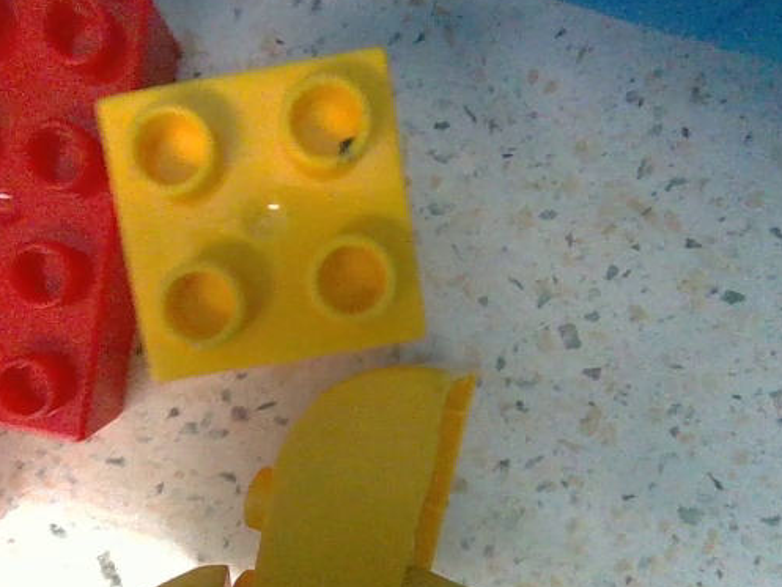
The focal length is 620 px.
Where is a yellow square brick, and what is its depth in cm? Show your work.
Position in the image: (258, 180)
Opposite edges: (239, 73), (290, 359)
Size in pixels = √((290 - 239)² + (359 - 73)²) = 291 px
Actual size ≈ 3.1 cm
Distance = focal length × actual size / size in pixels = 620 × 3.1 / 291 = 6.6 cm
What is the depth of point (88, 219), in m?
0.086
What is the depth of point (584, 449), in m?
0.109
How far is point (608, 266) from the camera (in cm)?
10.4
